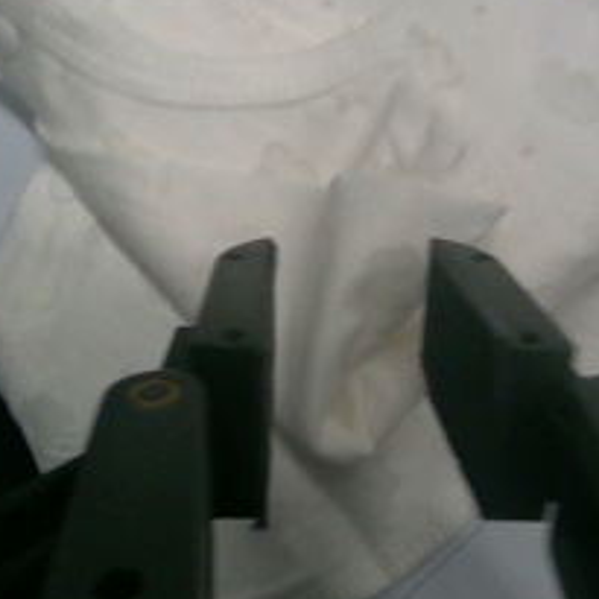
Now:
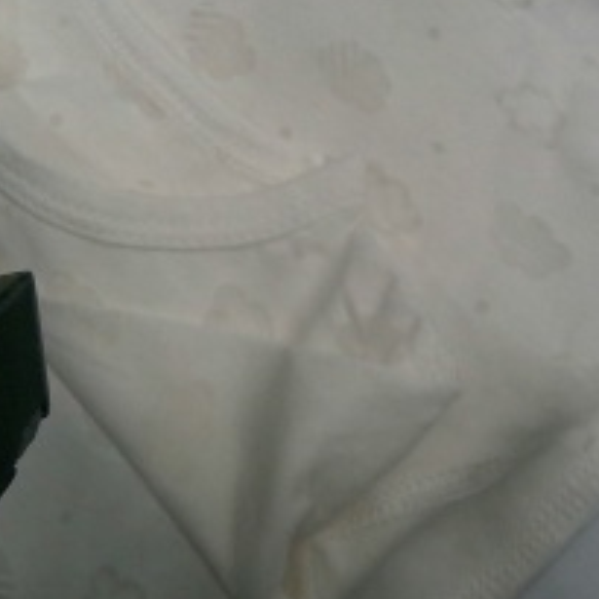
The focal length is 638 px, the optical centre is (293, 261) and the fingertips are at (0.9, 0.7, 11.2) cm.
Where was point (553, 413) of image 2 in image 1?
out of view
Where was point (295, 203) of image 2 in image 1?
[339, 58]
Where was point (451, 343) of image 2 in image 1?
[497, 182]
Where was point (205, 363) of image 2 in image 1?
[254, 210]
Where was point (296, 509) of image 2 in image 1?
[345, 325]
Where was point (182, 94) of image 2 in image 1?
out of view
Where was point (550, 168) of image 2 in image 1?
[595, 24]
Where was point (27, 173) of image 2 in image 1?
[83, 37]
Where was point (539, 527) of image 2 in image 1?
[589, 365]
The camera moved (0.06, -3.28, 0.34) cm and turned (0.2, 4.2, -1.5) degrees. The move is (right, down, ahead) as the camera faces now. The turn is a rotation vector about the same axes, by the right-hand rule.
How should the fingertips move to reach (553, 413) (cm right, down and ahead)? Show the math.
Match in image 1: out of view, so can't triangulate
Depth ≈ 13.0 cm
Right of the camera = (x - centre x) * depth / focal length = (553 - 293) * 13.0 / 638 = 5.3 cm
Down from the camera = (y - centre y) * depth / focal length = (413 - 261) * 13.0 / 638 = 3.1 cm
Offset = (right, down, depth) - fingertips = (5.3, 3.1, 13.0) - (0.9, 0.7, 11.2) = (4.4, 2.4, 1.8) cm
Between the fingers? no
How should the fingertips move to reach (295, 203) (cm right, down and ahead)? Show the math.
Match in image 1: (339, 58)
Lens distortion: small
Corrected for the turn = (339, 58) rotated by (-0.2, -4.2, 1.5) degrees = (297, 62)
Shift in y = 62 - 203 = -141 px
Pixels from centre = 62 - 261 = -199 px
Depth = (focal length * move down - pixels from centre * move ahead) / shift = (638 * (-3.28) - (-199) * 0.34) / (-141) = (-2092.64 - (-67.66)) / (-141) = -2024.98 / (-141) = 14.4 cm
Right of the camera = (x - centre x) * depth / focal length = (295 - 293) * 14.4 / 638 = 0.0 cm
Down from the camera = (y - centre y) * depth / focal length = (203 - 261) * 14.4 / 638 = -1.3 cm
Offset = (right, down, depth) - fingertips = (0.0, -1.3, 14.4) - (0.9, 0.7, 11.2) = (-0.9, -2.0, 3.2) cm
Between the fingers? no
